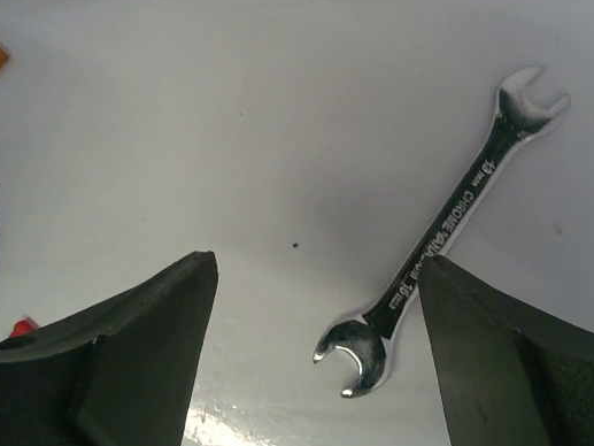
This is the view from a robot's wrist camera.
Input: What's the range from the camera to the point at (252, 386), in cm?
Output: 20.1
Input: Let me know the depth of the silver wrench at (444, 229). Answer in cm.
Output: 18.6
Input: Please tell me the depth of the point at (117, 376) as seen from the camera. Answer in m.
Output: 0.081
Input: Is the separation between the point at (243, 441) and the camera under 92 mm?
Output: No.
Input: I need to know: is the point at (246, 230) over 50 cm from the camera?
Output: No.
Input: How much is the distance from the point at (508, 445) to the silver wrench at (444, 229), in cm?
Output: 11.6
